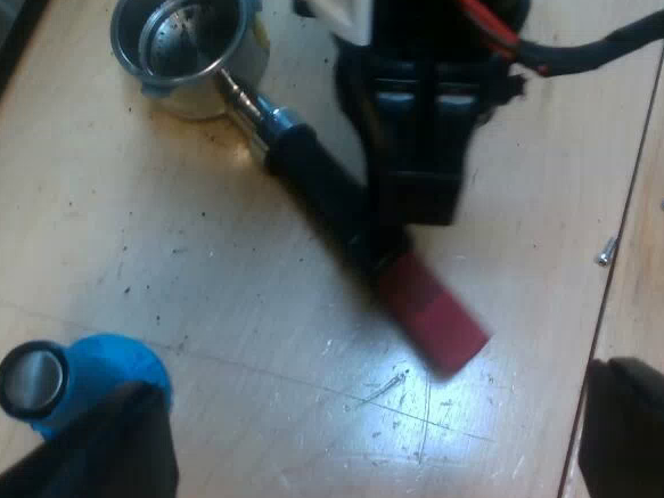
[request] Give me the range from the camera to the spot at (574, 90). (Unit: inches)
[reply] 12.3
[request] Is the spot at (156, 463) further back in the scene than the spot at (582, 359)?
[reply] No
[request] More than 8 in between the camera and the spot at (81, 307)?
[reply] Yes
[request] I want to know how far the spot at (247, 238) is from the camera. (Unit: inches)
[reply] 11.8
